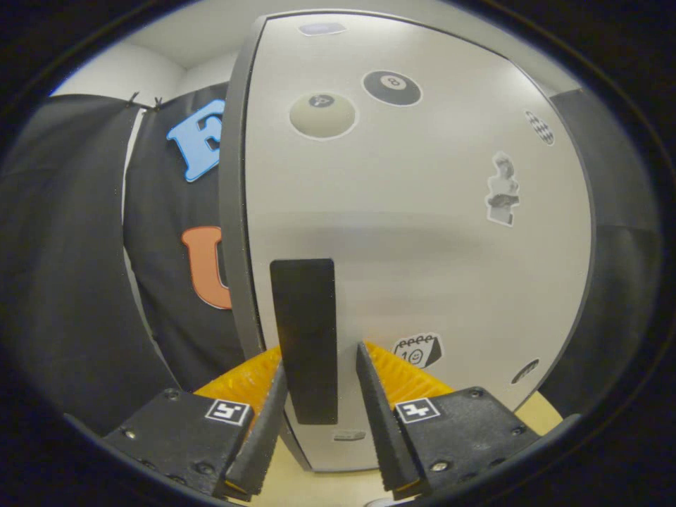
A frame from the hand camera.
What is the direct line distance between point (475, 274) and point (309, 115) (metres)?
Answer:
Around 0.184 meters.
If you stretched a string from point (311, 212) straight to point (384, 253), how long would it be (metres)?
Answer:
Close to 0.057 meters.
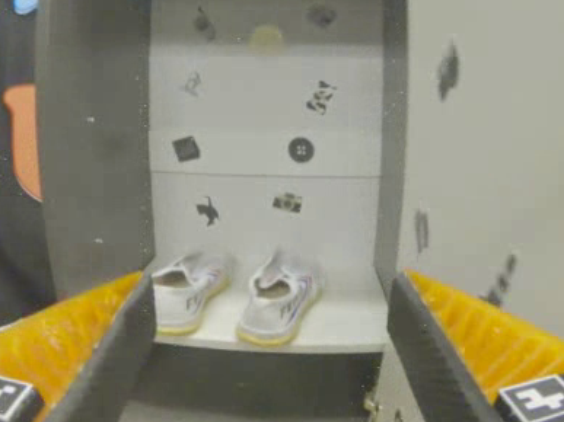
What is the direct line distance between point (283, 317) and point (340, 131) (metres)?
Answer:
Around 0.322 meters.
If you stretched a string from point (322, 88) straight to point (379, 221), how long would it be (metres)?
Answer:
Close to 0.243 meters.
